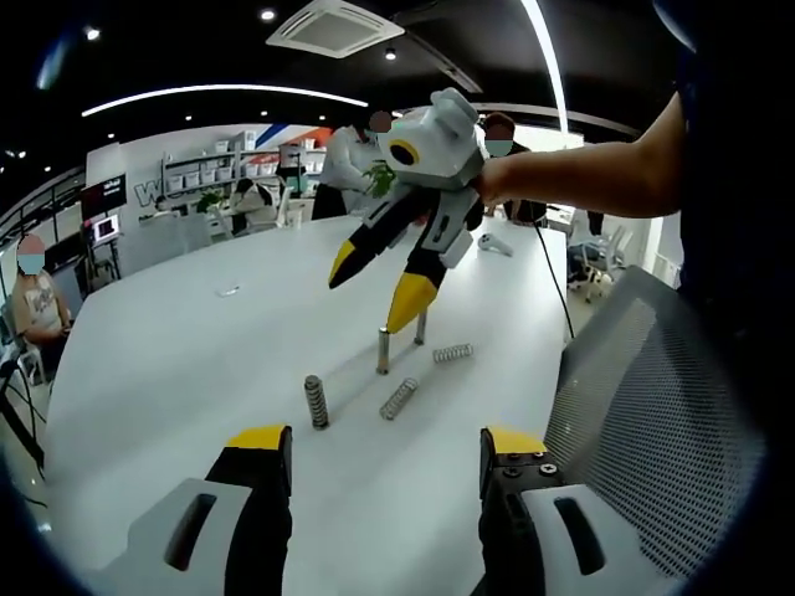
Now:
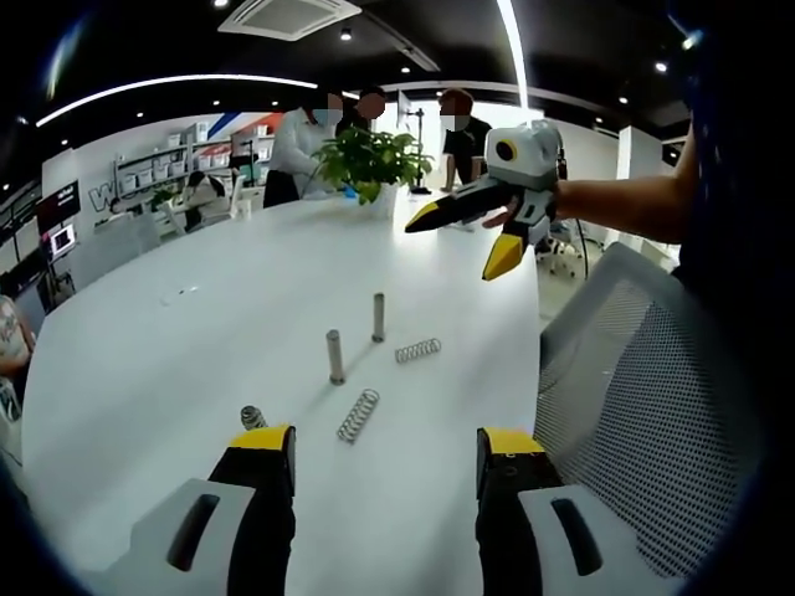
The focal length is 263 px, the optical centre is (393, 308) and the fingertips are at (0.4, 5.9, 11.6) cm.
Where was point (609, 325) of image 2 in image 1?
[623, 342]
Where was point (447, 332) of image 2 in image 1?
[480, 339]
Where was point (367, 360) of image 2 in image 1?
[408, 357]
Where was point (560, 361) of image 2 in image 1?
[577, 372]
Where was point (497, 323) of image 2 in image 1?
[525, 335]
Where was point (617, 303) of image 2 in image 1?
[631, 322]
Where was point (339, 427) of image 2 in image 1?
[381, 407]
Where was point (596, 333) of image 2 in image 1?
[613, 348]
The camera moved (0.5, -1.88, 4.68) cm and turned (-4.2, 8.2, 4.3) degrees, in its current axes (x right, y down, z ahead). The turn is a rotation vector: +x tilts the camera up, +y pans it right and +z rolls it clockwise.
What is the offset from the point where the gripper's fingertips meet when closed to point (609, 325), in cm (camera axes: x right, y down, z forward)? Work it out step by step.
Same point in image 1: (623, 342)
Lens distortion: too large to triangulate
Depth by eye ~ 21.2 cm
Right of the camera ~ 23.3 cm
Down from the camera ~ 1.9 cm
From the fingertips = (right, down, depth) - fingertips = (23.3, 1.9, 21.2) - (0.4, 5.9, 11.6) = (22.9, -4.0, 9.6) cm
Is that point where the fingertips would close? no
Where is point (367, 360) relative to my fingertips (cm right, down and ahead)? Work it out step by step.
Same point in image 1: (408, 357)
Lens distortion: small
With the camera's turn undone = (408, 357) rotated by (4.2, -8.2, -4.3) degrees = (373, 337)
Disparity in y = 337 - 360 = -23 px
Pixels from centre = 337 - 308 = 29 px
Depth = (focal length * move down - pixels from centre * move ahead) / disparity = (263 * (-1.88) - 29 * 4.68) / (-23) = (-494.44 - 135.72) / (-23) = -630.16 / (-23) = 27.4 cm
Right of the camera = (x - centre x) * depth / focal length = (367 - 393) * 27.4 / 263 = -2.7 cm
Down from the camera = (y - centre y) * depth / focal length = (360 - 308) * 27.4 / 263 = 5.4 cm
From the fingertips = (right, down, depth) - fingertips = (-2.7, 5.4, 27.4) - (0.4, 5.9, 11.6) = (-3.1, -0.5, 15.8) cm
Is that point where the fingertips would close? no
